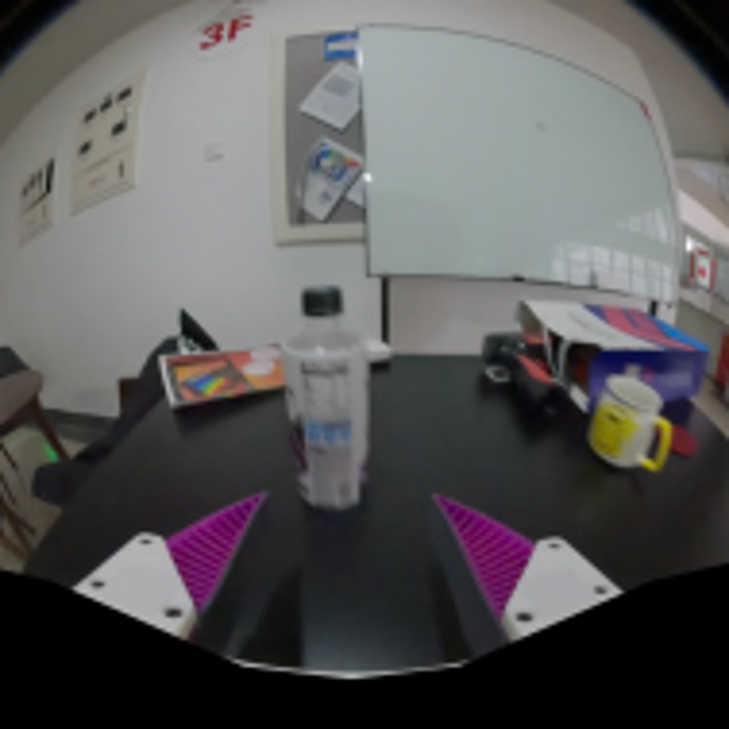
Q: Is it the case that the surface at <395, 148> is closer to the camera than the surface at <449, 364>? Write 1 for yes and 0 for no.
A: 0
Q: From this vantage point, how far off is the surface at <514, 345>? Report lengths in centimetres.
A: 51.8
Q: Give me the range from the camera to the surface at <268, 568>. Report lengths in centimetres.
A: 21.8
Q: Which has the larger distance to the camera, the surface at <225, 140> or the surface at <248, 368>?
A: surface at <225, 140>
Q: From where this photo was taken, how far away is the surface at <403, 322>? Report lengths in centimetres.
A: 133.3
Q: Determine the distance from the surface at <449, 364> to the surface at <225, 140>. Report lengths in centimetres.
A: 128.6
